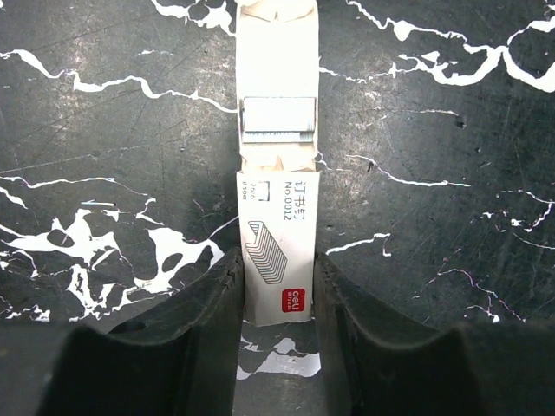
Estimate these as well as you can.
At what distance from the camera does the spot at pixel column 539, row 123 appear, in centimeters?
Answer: 15.2 centimeters from the camera.
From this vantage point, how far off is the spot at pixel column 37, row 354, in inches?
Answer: Approximately 1.3 inches.
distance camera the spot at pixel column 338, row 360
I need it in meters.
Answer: Approximately 0.077 meters.
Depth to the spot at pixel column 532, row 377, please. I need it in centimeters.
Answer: Looks like 3.0 centimeters.
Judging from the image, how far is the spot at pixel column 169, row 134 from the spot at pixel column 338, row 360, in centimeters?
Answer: About 10.3 centimeters.
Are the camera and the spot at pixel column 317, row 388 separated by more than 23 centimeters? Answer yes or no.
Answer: No.
